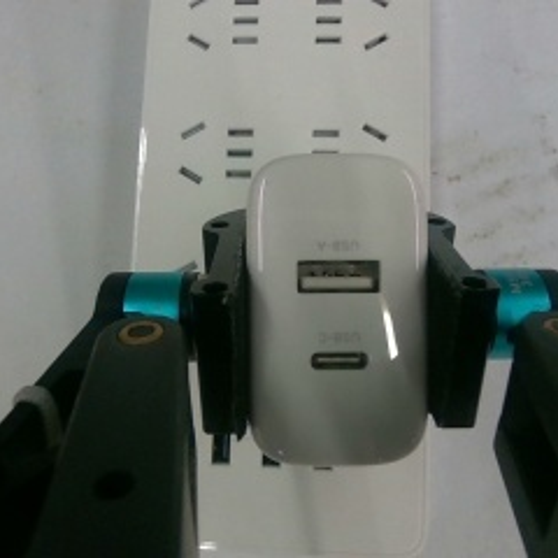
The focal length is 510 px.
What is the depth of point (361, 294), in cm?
9.2
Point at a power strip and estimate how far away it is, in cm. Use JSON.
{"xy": [284, 77], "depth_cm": 15.1}
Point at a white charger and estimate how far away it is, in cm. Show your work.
Location: (335, 217)
Edge pixels: (337, 154), (337, 463)
Size in pixels = 463 - 154 = 309 px
Physical size: about 5.7 cm
Distance = focal length * physical size / size in pixels = 510 * 5.7 / 309 = 9.4 cm
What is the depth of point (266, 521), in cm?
13.7
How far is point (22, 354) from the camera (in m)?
0.177
